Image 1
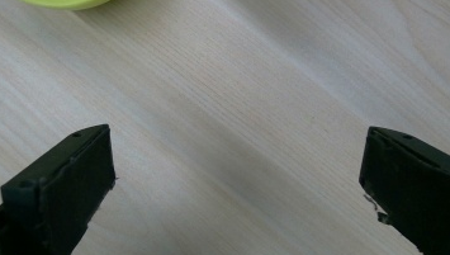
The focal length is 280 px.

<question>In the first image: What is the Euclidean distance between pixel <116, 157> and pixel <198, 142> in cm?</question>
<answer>4.8 cm</answer>
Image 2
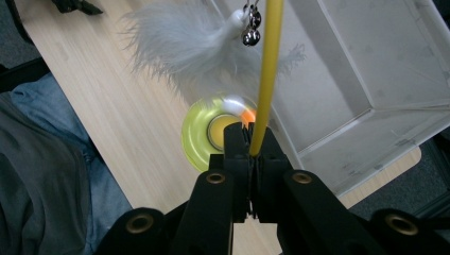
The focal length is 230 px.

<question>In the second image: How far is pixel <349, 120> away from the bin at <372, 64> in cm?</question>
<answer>12.0 cm</answer>
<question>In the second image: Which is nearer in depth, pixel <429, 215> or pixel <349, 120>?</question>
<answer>pixel <349, 120></answer>
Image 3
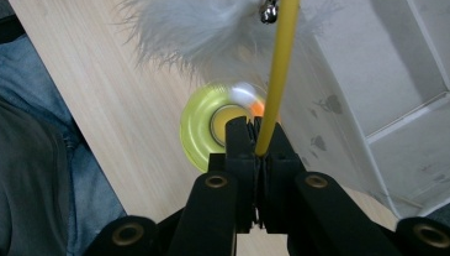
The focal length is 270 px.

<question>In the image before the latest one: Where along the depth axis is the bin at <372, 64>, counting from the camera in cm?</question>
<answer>45.8 cm</answer>
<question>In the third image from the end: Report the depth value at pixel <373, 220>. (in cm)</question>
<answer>16.1 cm</answer>
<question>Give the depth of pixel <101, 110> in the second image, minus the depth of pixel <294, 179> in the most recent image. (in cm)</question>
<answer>37.5 cm</answer>
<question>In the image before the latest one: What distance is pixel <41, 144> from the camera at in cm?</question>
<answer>40.7 cm</answer>
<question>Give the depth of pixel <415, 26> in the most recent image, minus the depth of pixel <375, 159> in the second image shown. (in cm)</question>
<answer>10.2 cm</answer>
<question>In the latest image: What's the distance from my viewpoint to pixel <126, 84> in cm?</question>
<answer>39.9 cm</answer>
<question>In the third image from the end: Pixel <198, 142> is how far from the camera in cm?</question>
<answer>15.7 cm</answer>
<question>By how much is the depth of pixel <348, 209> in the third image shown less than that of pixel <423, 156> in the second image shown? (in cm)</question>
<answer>114.8 cm</answer>
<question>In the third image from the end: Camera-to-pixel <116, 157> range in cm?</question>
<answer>15.5 cm</answer>
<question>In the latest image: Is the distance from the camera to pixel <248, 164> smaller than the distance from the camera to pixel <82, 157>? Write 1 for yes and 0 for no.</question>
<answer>1</answer>
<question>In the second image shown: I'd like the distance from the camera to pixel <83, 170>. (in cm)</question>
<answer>45.1 cm</answer>
